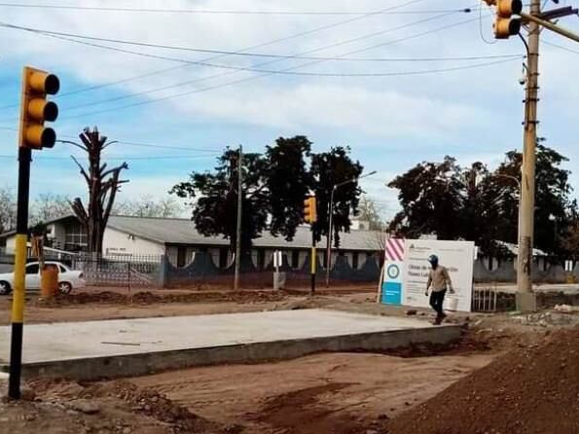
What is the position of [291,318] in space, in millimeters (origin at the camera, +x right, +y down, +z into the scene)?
(48, 2571, 21491)

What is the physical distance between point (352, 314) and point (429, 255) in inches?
120

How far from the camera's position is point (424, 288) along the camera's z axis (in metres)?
24.8

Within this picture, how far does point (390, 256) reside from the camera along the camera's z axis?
84.8ft

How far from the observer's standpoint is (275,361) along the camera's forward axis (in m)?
15.2

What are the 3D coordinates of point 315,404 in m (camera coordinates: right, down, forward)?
(0.34, 2.41, 10.93)

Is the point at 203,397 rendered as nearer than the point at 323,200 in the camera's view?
Yes

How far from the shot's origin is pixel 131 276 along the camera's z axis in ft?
150

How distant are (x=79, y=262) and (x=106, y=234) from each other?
657 inches

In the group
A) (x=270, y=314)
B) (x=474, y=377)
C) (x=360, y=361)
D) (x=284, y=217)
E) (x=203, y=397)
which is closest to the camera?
(x=474, y=377)

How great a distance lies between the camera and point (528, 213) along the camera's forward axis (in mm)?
24099

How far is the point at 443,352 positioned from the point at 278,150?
37.9 metres

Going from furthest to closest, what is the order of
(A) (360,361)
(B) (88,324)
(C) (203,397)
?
(B) (88,324), (A) (360,361), (C) (203,397)

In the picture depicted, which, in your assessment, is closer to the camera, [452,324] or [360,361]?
[360,361]

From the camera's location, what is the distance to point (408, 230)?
201ft

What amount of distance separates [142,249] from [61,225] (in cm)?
1352

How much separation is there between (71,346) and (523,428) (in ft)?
27.1

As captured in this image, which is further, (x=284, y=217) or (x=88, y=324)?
(x=284, y=217)

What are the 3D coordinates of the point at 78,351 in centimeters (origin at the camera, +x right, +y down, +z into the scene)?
(-334, 213, 1340)

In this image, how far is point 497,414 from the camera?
855 centimetres

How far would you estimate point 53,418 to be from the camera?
28.6 ft

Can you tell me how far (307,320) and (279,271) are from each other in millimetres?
29884

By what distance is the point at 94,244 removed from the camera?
53453mm
